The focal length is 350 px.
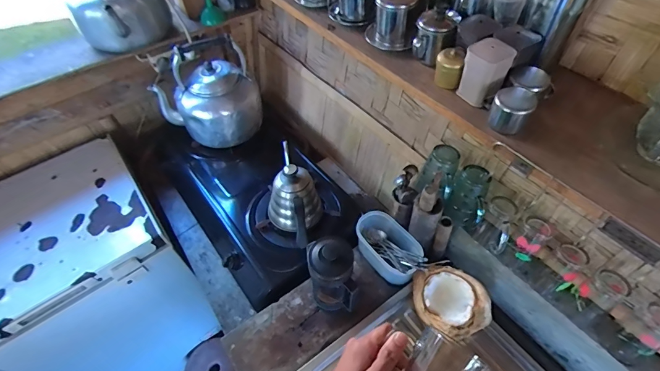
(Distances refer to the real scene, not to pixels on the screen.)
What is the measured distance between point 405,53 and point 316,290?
49.9 centimetres

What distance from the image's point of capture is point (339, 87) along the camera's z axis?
3.380ft

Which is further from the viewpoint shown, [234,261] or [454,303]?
[234,261]

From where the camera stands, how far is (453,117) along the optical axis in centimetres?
50.3

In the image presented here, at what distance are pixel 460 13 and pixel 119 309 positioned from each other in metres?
1.179

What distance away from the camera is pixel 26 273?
0.889m

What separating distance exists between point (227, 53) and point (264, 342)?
39.78 inches

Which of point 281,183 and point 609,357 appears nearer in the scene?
point 609,357

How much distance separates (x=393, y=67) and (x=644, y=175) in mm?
369

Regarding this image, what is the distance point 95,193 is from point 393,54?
965 millimetres

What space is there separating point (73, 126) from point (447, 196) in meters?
1.223

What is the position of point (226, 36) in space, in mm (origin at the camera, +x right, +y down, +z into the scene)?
(-289, -417, 964)

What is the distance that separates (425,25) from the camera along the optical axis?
0.531 m

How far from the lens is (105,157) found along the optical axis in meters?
1.131

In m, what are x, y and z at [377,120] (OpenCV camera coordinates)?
(0.131, -0.177, 0.945)

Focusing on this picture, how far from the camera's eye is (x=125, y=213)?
0.990 m

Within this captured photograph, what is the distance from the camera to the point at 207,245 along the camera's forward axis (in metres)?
1.016

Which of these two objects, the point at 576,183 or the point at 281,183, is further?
the point at 281,183

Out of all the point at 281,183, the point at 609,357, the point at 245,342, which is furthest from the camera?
the point at 281,183

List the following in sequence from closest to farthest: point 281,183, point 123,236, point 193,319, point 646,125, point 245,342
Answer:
point 646,125 < point 245,342 < point 281,183 < point 123,236 < point 193,319

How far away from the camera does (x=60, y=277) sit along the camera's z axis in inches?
34.21

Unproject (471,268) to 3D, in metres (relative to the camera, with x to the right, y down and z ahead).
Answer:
(0.324, 0.190, 0.791)

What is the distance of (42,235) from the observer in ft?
3.147
